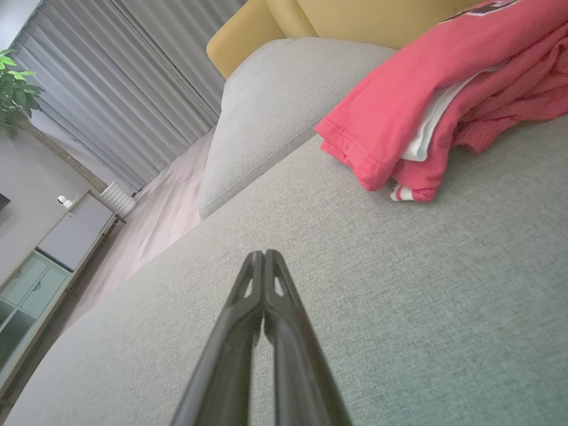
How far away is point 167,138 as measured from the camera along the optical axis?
3684 millimetres

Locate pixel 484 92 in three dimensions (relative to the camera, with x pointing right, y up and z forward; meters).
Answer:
(0.119, 0.071, 0.185)

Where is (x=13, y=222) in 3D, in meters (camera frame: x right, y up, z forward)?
(-2.287, -0.068, 2.240)

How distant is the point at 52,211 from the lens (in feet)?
8.578

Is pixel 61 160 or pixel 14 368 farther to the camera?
pixel 61 160

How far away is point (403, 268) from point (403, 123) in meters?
0.094

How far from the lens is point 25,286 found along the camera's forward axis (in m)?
1.775

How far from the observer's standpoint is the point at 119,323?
1.213 feet

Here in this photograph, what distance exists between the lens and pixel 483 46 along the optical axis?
0.603ft

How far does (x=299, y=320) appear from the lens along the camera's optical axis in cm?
7.1

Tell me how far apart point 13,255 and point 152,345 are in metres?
2.705

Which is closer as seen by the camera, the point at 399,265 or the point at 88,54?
the point at 399,265

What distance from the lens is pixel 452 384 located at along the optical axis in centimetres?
12.9

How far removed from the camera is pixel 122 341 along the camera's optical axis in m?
0.326

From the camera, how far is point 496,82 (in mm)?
182

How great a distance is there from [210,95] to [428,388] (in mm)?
3781

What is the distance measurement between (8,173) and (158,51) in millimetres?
1948

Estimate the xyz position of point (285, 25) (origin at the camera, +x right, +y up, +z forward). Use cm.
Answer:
(0.6, 122.0, 198.8)

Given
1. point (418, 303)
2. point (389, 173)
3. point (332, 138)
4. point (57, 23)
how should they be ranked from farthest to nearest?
point (57, 23) > point (332, 138) > point (389, 173) > point (418, 303)

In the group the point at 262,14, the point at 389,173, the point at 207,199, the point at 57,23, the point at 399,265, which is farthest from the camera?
the point at 57,23

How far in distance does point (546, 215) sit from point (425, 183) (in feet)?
0.208

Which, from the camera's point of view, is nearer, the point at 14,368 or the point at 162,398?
the point at 162,398

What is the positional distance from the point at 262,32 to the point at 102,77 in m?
2.025
